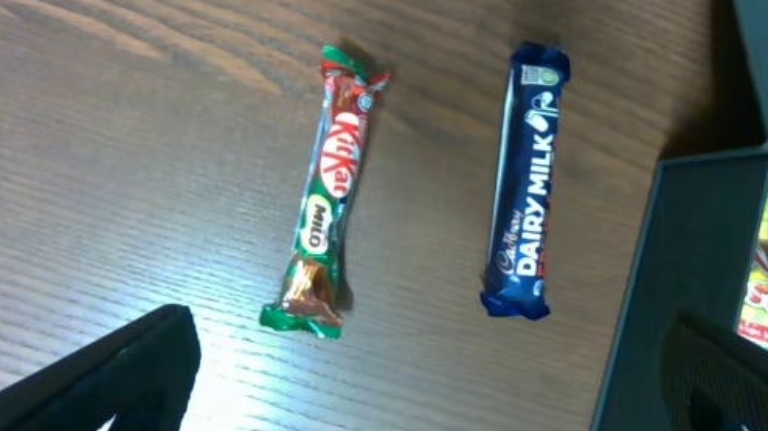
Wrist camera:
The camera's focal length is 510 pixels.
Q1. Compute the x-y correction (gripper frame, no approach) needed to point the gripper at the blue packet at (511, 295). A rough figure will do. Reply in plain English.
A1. Move 4 cm right and 11 cm down.

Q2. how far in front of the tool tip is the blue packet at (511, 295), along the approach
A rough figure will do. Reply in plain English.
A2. The blue packet is 13 cm ahead.

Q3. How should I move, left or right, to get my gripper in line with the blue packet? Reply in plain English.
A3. Hmm, right.

